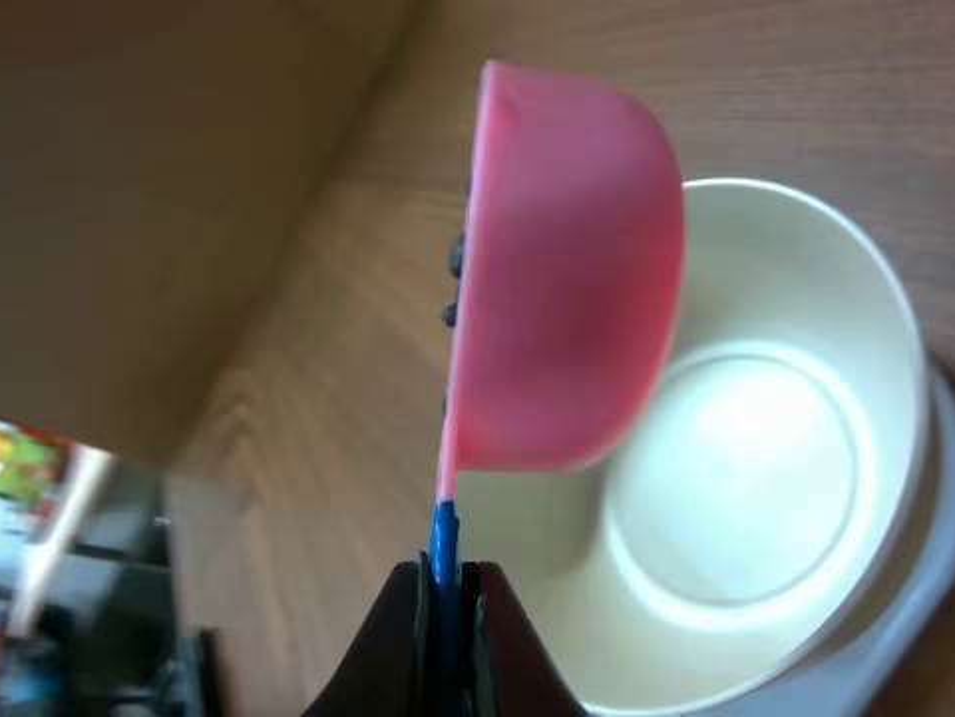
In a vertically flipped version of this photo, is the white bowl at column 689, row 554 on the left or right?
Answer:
Right.
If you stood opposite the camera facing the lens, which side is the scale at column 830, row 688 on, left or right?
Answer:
Left.
